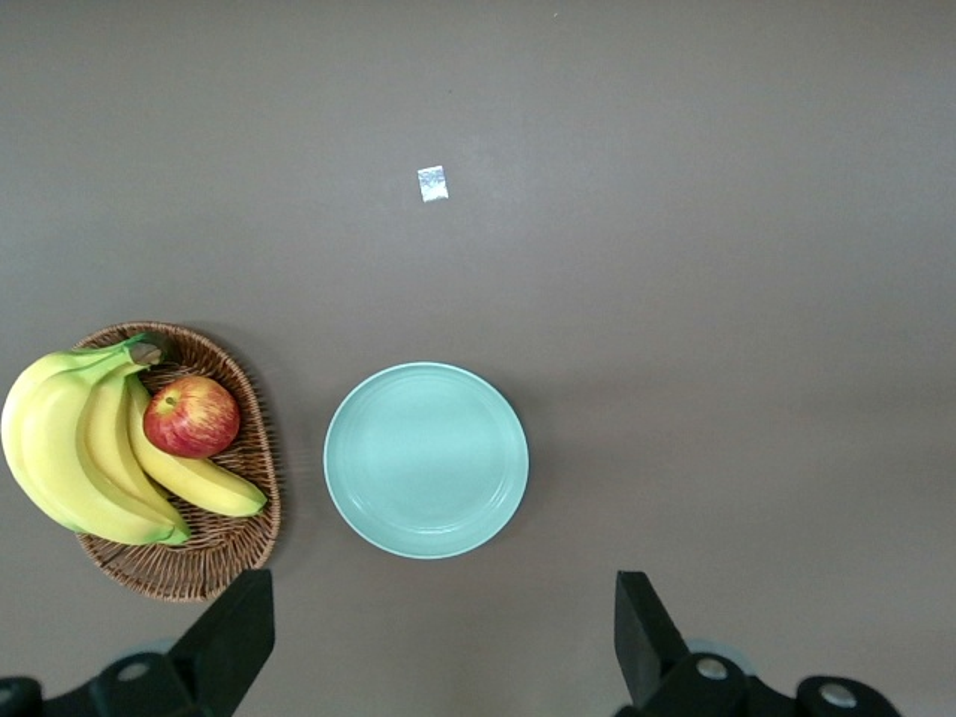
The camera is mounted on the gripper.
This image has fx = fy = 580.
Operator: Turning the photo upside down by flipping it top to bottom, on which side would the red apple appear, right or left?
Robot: left
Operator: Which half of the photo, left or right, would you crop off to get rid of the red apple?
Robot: left
